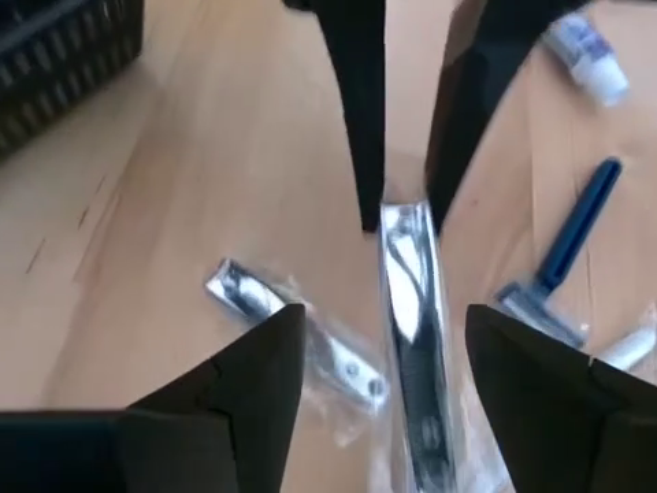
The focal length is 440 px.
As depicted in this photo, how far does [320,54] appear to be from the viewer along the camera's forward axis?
0.227m

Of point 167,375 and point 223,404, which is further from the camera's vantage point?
point 167,375

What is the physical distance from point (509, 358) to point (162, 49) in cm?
20.7

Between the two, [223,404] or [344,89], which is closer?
[223,404]

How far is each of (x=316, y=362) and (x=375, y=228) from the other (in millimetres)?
65

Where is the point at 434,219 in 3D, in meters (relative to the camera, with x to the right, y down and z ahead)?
(0.031, -0.008, 0.130)

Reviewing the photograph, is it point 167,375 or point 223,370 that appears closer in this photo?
point 223,370

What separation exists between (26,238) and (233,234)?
7.6 cm

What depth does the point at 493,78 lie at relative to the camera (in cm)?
11.2

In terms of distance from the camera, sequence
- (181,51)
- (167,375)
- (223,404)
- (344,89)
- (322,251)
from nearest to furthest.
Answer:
(223,404)
(344,89)
(167,375)
(322,251)
(181,51)

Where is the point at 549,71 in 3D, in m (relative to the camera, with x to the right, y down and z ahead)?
(0.128, -0.101, 0.251)

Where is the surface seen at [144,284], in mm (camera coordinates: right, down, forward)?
(-70, 14, 172)

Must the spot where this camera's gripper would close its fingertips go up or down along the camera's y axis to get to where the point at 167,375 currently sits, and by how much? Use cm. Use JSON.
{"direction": "down", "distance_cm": 2.7}

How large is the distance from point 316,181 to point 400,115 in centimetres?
5.8

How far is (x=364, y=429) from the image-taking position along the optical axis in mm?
166

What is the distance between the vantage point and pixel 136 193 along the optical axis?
0.185 metres

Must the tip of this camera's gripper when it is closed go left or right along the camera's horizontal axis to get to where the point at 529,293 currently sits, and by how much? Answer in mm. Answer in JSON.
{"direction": "right", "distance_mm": 70}

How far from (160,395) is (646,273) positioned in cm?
23.5

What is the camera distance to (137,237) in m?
0.179

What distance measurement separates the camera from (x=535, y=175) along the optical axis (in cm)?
22.2

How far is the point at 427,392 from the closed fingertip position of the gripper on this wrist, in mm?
21

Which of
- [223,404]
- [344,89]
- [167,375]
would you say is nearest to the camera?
[223,404]

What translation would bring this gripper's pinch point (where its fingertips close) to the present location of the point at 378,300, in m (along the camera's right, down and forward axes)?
(0.006, 0.002, 0.076)

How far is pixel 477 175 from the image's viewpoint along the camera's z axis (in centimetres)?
21.6

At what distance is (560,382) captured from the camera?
0.214ft

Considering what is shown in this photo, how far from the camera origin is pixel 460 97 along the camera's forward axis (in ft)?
0.377

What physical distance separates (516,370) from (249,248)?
12.7 cm
